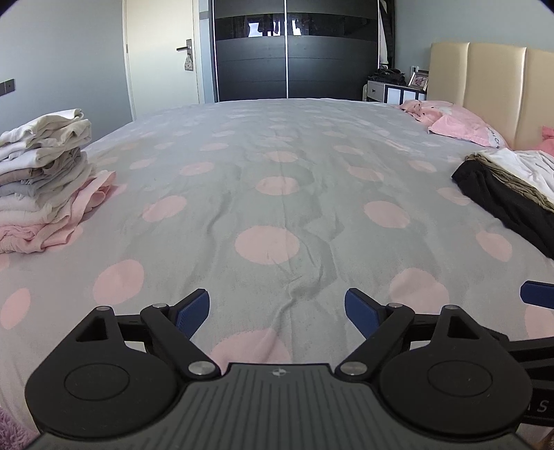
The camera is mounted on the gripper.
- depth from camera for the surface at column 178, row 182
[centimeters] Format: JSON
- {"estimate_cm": 44.6}
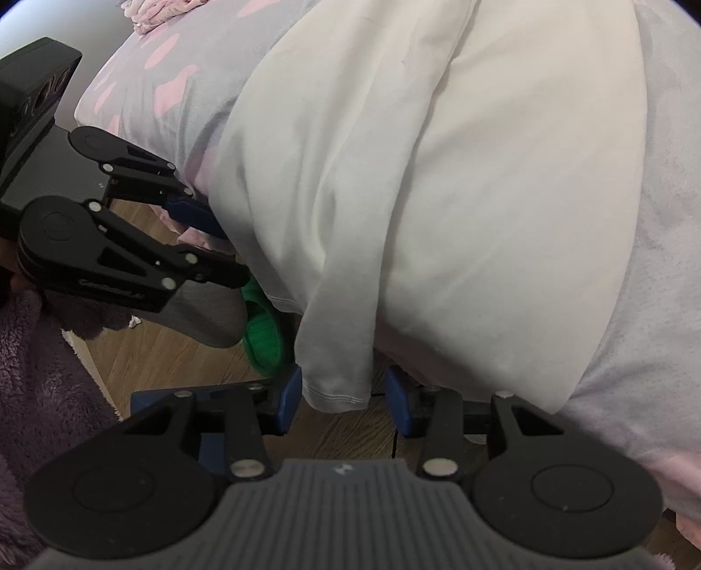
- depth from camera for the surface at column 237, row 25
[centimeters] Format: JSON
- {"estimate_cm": 21.7}
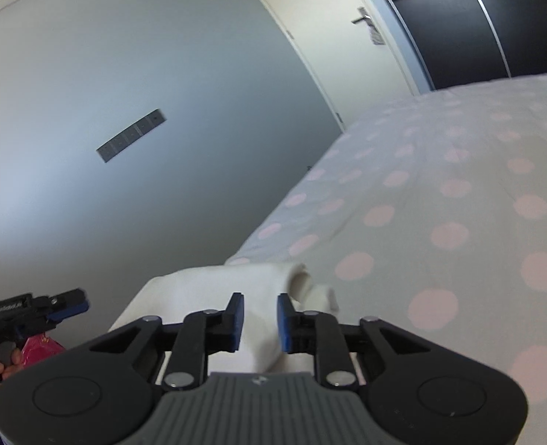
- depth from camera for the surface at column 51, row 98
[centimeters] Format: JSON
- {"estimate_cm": 96.3}
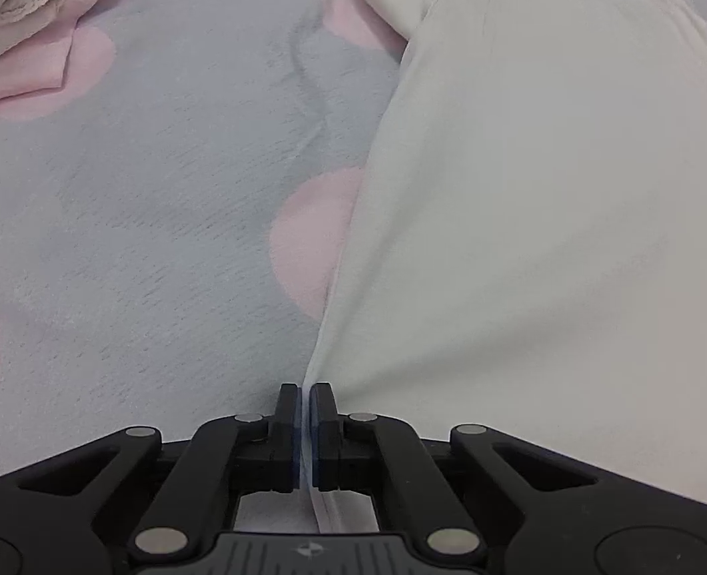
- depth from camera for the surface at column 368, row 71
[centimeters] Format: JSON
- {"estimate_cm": 22.7}
